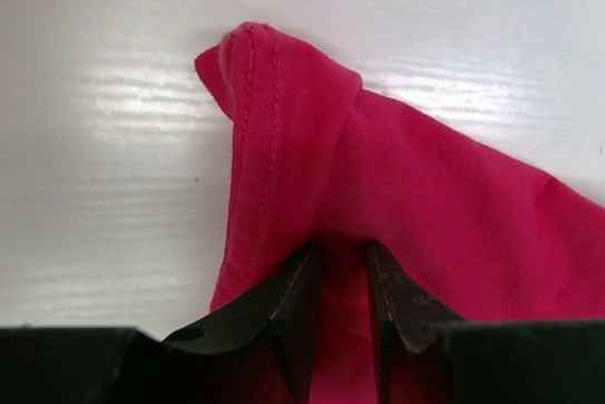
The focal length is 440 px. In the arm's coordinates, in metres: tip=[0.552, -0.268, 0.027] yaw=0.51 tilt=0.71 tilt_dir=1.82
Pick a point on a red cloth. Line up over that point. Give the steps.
Red cloth: pixel (469, 228)
Spot straight below the gripper: (342, 248)
Gap right in the image ≈ 0.044 m
Gap up in the image ≈ 0.005 m
Image right, in the arm's axes = (cos(yaw), sin(yaw)) = (cos(0.51), sin(0.51)) = (0.873, 0.488)
Image up, in the arm's axes = (-sin(yaw), cos(yaw)) = (-0.488, 0.873)
Move = gap right × image right + gap up × image up = 0.044 × (0.873, 0.488) + 0.005 × (-0.488, 0.873) = (0.036, 0.026) m
Goal = tip + move = (0.552, -0.268) + (0.036, 0.026) = (0.588, -0.242) m
Length of the move = √(0.036² + 0.026²) = 0.044 m
Already lined up (within 0.02 m)? 0.044 ≥ 0.02, so no
